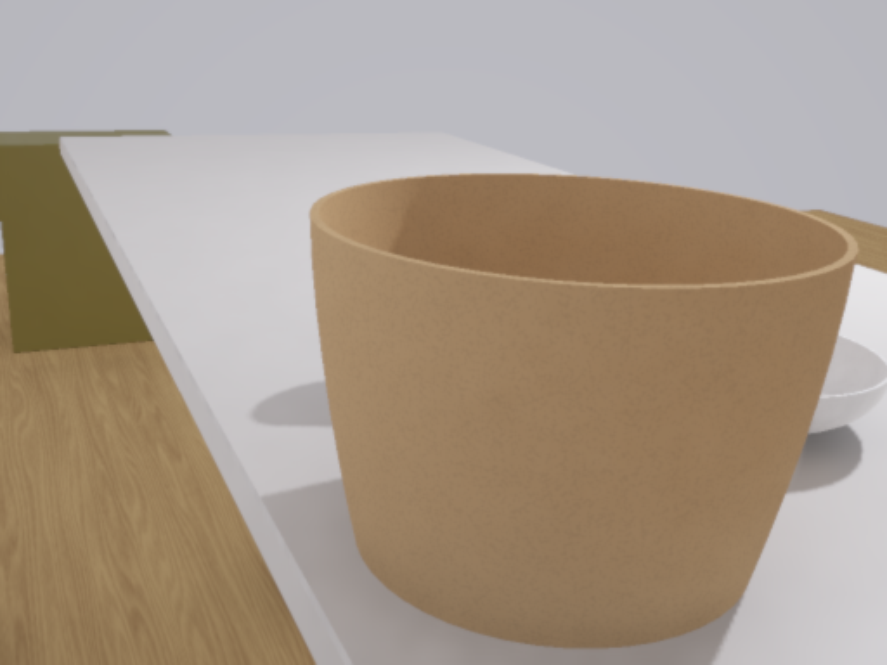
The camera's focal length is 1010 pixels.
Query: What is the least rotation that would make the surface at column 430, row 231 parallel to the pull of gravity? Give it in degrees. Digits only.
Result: 5
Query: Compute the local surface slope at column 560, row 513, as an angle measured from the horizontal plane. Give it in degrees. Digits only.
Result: 81
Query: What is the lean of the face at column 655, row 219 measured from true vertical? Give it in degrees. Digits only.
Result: 3
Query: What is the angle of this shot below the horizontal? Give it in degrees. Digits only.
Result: 18
